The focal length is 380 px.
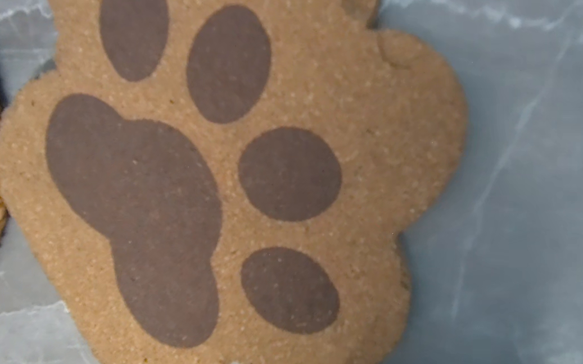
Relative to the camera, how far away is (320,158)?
84mm

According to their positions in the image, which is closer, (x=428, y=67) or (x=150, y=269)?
(x=428, y=67)

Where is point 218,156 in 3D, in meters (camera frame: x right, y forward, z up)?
(-0.016, 0.095, 0.006)

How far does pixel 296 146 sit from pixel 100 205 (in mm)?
59

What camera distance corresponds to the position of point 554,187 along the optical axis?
0.071 m

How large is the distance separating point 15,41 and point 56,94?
0.025 meters

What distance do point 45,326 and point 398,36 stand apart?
136mm

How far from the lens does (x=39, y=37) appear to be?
0.396 ft

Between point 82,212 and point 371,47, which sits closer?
point 371,47

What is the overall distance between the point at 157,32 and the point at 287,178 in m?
0.045

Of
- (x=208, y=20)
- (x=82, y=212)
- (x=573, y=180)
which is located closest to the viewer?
(x=573, y=180)

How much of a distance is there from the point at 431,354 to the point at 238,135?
67 millimetres

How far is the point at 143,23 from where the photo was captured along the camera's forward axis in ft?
0.323

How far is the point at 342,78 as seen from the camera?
0.264ft

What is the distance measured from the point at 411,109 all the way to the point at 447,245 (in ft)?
0.098

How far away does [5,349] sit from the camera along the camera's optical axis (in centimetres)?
14.4

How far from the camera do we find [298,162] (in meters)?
0.087

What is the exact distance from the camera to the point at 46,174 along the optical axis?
11.8 centimetres

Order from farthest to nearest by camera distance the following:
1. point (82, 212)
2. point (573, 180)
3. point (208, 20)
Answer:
point (82, 212) > point (208, 20) > point (573, 180)

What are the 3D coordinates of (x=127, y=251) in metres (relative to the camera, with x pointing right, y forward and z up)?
(-0.043, 0.110, -0.018)

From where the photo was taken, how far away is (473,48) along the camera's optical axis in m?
0.074

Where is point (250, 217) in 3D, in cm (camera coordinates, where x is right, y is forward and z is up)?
(-0.9, 9.4, -0.8)
